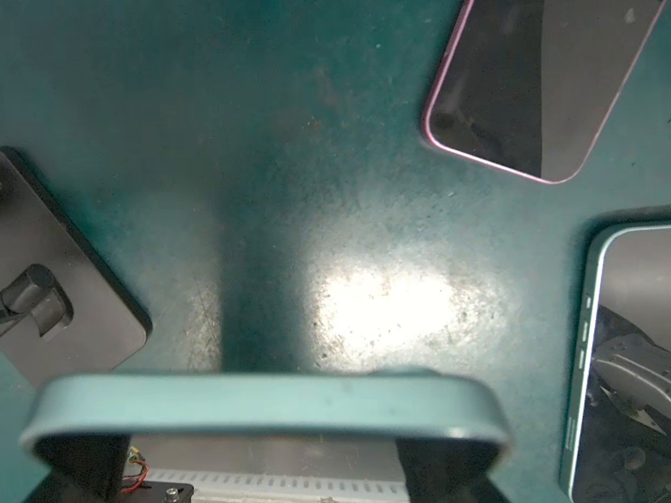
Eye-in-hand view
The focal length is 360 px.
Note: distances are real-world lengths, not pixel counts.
Distance (pixel [380, 44], pixel [6, 425])	272 millimetres
pixel [151, 222] distance from viewpoint	163 millimetres
pixel [552, 94] depth estimate	174 millimetres
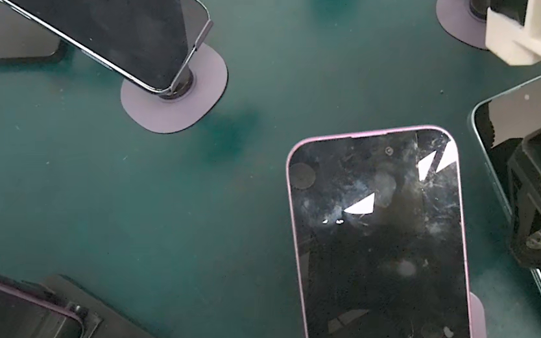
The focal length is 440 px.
Distance (pixel [173, 252], pixel [261, 64])	157 millimetres
pixel [173, 252] distance from viewpoint	333 millimetres
pixel [318, 276] depth estimate	180 millimetres
